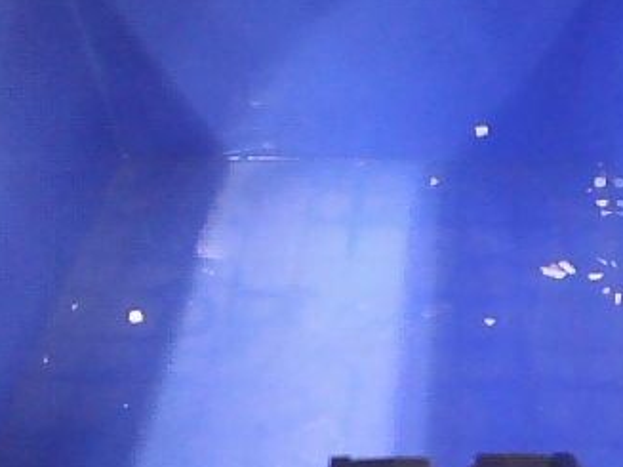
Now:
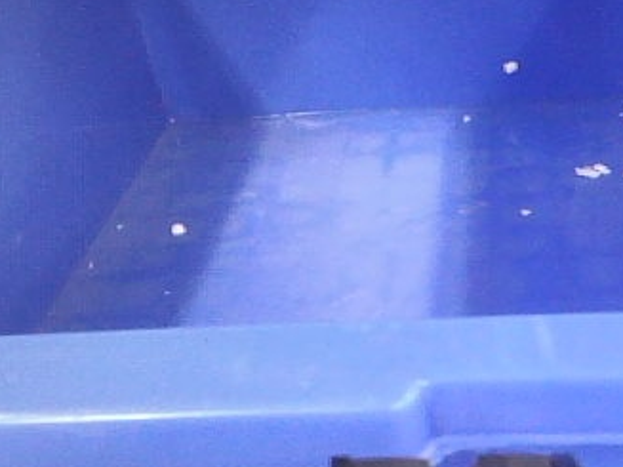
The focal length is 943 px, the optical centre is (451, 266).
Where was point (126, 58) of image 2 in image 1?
[78, 110]
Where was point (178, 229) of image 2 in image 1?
[135, 317]
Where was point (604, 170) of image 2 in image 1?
[569, 269]
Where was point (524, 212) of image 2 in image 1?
[489, 321]
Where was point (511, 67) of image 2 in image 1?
[482, 131]
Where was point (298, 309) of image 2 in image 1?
[260, 437]
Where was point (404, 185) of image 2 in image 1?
[369, 271]
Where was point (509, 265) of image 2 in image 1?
[471, 393]
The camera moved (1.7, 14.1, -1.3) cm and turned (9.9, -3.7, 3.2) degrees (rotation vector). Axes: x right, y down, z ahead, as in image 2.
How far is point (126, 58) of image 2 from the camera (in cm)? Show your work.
Same point in image 1: (78, 110)
Lens distortion: small
Without the rotation = (78, 110) rotated by (-9.9, 3.7, -3.2) degrees = (147, 295)
Shift in y = 295 - 58 = 237 px
Pixels from centre = 295 - 266 = 29 px
Depth = (focal length * move down - pixels from centre * move ahead) / shift = (943 * 14.1 - 29 * (-1.3)) / 237 = (13296.3 - (-37.7)) / 237 = 13334 / 237 = 56.3 cm
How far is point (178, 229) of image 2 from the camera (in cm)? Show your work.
Same point in image 1: (135, 317)
Lens distortion: small
Without the rotation = (135, 317) rotated by (-9.9, 3.7, -3.2) degrees = (202, 497)
Shift in y = 497 - 229 = 268 px
Pixels from centre = 497 - 266 = 231 px
Depth = (focal length * move down - pixels from centre * move ahead) / shift = (943 * 14.1 - 231 * (-1.3)) / 268 = (13296.3 - (-300.3)) / 268 = 13596.6 / 268 = 50.7 cm
